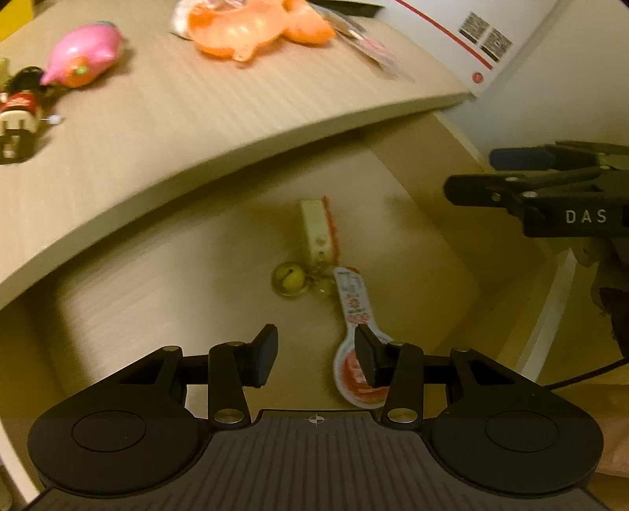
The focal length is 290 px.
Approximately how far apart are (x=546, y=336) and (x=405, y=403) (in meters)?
0.170

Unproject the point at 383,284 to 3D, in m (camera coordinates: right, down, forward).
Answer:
(0.062, 0.026, 0.247)

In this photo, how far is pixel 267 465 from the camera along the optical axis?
4.4 cm

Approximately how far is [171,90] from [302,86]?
75 mm

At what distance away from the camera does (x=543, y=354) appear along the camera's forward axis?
0.143 metres

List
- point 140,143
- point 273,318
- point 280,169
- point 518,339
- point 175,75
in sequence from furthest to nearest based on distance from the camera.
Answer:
point 280,169, point 273,318, point 518,339, point 175,75, point 140,143

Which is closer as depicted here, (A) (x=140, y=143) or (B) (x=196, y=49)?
(A) (x=140, y=143)

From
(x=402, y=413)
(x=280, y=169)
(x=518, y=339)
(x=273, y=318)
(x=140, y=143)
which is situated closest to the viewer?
(x=402, y=413)

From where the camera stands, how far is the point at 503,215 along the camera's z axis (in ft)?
0.717

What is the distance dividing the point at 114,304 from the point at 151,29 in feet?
0.713

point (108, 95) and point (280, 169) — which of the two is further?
point (280, 169)

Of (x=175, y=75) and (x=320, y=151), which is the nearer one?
(x=175, y=75)

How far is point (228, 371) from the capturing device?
77 millimetres

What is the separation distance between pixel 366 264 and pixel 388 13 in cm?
28.5

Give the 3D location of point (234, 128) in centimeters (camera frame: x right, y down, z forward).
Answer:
(-3.6, -6.0, 12.7)

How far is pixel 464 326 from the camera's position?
0.777ft

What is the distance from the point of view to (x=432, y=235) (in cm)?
28.3

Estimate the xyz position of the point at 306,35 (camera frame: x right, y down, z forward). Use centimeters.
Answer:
(-0.4, -15.6, 16.7)

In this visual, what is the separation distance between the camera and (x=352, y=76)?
0.560 ft

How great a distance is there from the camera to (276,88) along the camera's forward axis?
0.147 metres

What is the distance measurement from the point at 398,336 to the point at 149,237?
219 mm

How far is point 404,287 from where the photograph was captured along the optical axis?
0.824 feet

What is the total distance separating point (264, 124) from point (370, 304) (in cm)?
16.2
